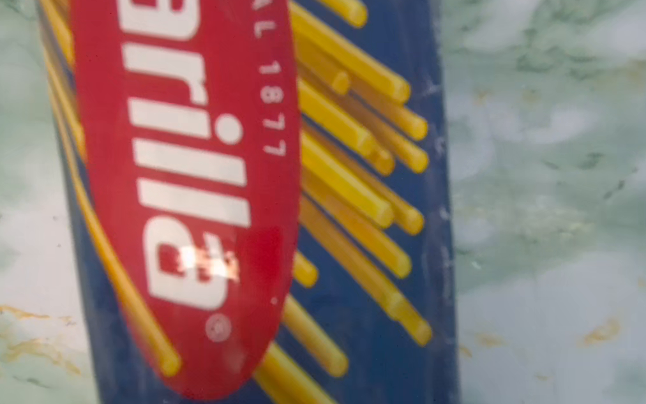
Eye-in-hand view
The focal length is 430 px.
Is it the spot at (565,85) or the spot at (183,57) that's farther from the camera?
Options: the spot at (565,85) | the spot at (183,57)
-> the spot at (565,85)
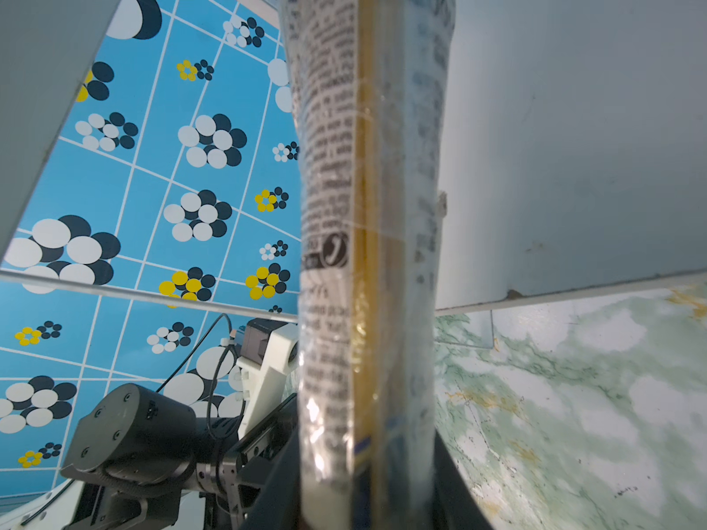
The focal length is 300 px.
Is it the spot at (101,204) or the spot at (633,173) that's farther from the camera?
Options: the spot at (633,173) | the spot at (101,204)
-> the spot at (101,204)
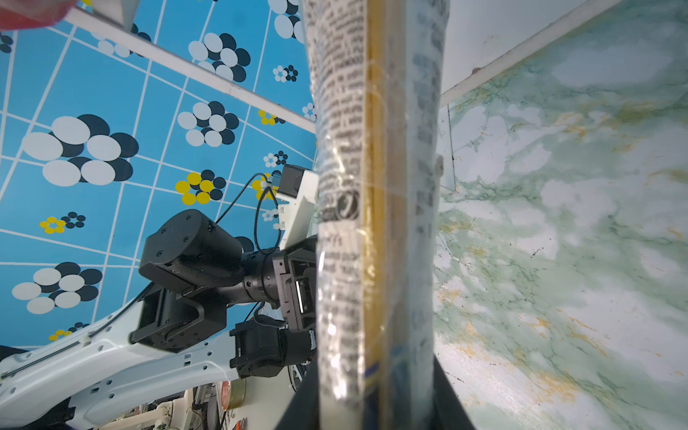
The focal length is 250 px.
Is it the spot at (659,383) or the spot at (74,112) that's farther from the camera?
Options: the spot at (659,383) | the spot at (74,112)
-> the spot at (74,112)
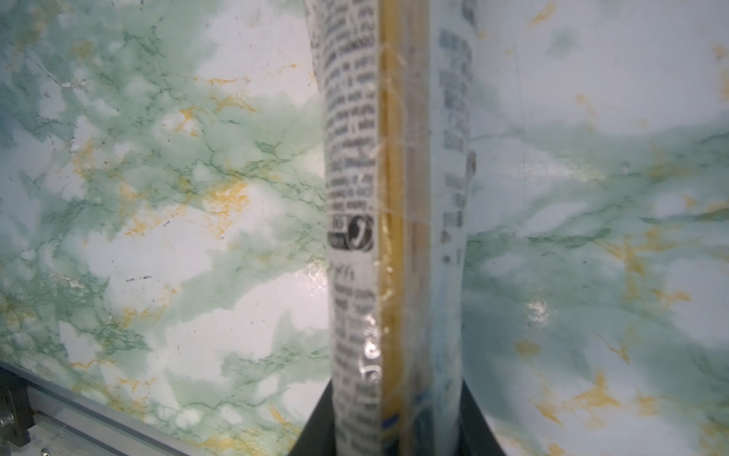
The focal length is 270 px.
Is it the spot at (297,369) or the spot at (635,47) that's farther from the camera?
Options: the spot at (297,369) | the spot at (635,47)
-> the spot at (297,369)
